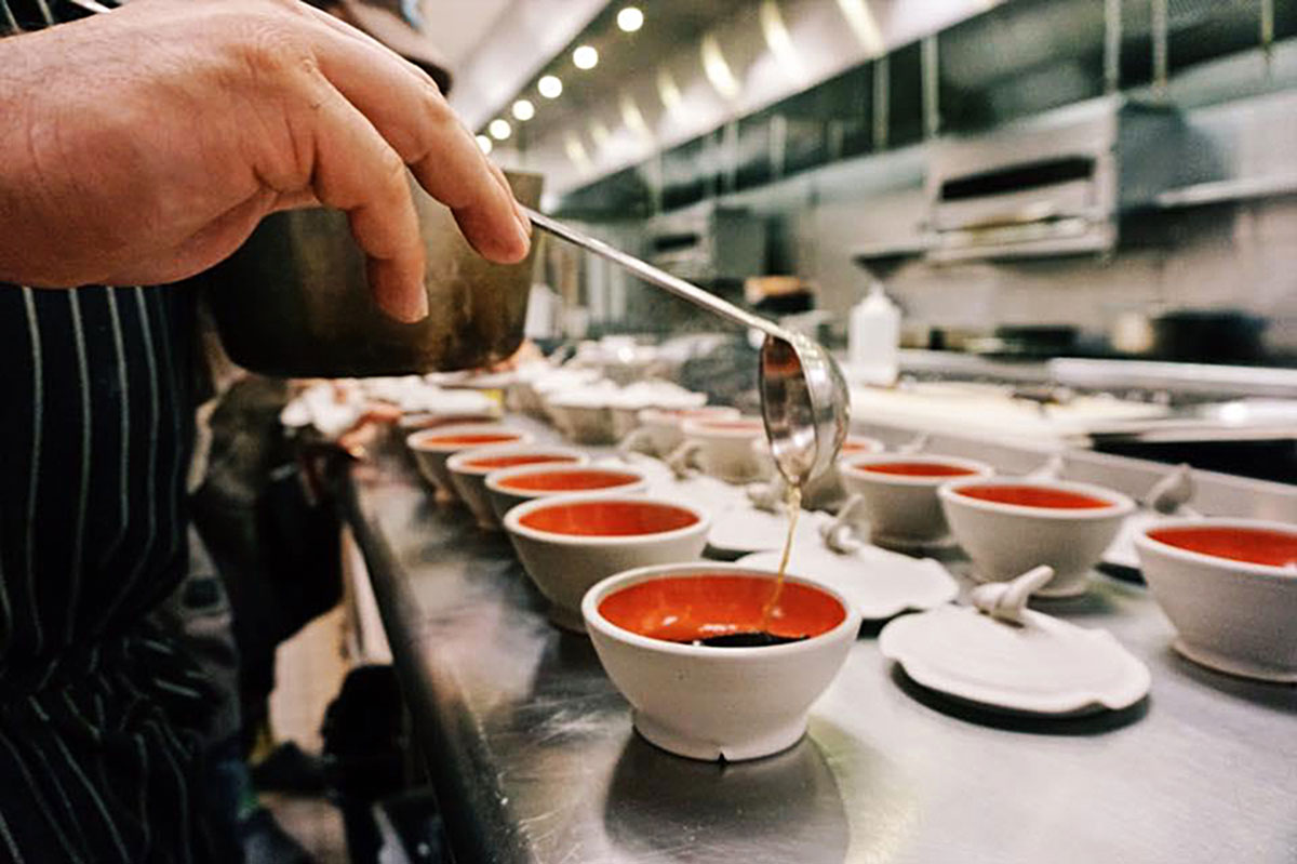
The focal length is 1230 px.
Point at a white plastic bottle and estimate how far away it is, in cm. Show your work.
Position in the image: (874, 339)
Edges: (873, 383), (876, 280)
Size in the image = √((876 - 873)² + (383 - 280)²) = 103 px
True size ≈ 19.0 cm
Distance from the camera = focal length × true size / size in the image = 1230 × 19.0 / 103 = 226.9 cm
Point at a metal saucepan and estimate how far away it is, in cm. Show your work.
Position in the image: (338, 313)
Edges: (212, 305), (527, 290)
Size in the image = √((527 - 212)² + (305 - 290)²) = 315 px
True size ≈ 17.2 cm
Distance from the camera = focal length × true size / size in the image = 1230 × 17.2 / 315 = 67.2 cm
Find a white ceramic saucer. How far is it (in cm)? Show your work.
Position in the image: (1016, 661)
Edges: (878, 640), (1148, 683)
Size in the image = √((1148 - 878)² + (683 - 640)²) = 273 px
True size ≈ 12.7 cm
Distance from the camera = focal length × true size / size in the image = 1230 × 12.7 / 273 = 57.2 cm
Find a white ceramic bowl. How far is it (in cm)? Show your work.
Position in the image: (713, 676)
Edges: (594, 642), (825, 687)
Size in the image = √((825 - 594)² + (687 - 642)²) = 235 px
True size ≈ 9.8 cm
Distance from the camera = focal length × true size / size in the image = 1230 × 9.8 / 235 = 51.3 cm
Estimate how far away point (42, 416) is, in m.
0.771
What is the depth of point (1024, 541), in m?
0.684
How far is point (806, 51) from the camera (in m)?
2.648
